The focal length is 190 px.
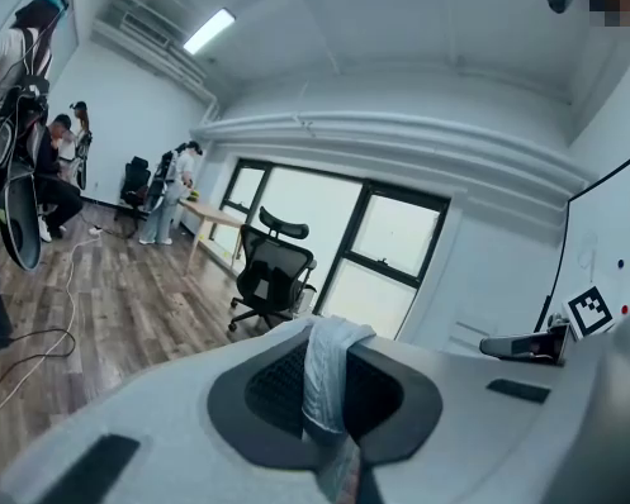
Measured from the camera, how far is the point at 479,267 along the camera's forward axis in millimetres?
1272

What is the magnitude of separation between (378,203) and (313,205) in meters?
0.83

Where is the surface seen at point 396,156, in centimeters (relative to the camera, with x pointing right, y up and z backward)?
(80.1, 92.3, -165.4)

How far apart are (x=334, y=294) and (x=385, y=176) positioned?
1.41m

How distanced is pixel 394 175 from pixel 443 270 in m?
0.97

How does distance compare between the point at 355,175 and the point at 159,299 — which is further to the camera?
the point at 355,175

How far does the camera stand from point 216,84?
2.63 metres

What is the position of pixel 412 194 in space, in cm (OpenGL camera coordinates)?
(101.6, 58.3, -180.7)

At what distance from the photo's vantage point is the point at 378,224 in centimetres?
201.1

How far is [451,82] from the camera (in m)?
1.27

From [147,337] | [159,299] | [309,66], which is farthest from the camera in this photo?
[309,66]

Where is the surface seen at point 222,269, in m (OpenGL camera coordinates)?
(-1.303, -0.259, -2.557)

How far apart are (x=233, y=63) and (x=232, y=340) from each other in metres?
4.09

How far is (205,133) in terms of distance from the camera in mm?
2839

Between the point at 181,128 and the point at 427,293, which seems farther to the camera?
the point at 181,128

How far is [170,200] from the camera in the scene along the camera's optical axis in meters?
2.13

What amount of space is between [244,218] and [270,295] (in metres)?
2.02

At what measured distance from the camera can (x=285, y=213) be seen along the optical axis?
264.0 centimetres

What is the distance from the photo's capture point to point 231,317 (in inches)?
64.06

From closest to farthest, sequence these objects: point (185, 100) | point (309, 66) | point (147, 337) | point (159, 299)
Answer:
point (147, 337)
point (159, 299)
point (309, 66)
point (185, 100)

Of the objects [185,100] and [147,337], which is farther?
[185,100]

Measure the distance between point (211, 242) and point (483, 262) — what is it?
377.2 centimetres

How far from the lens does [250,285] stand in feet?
4.59
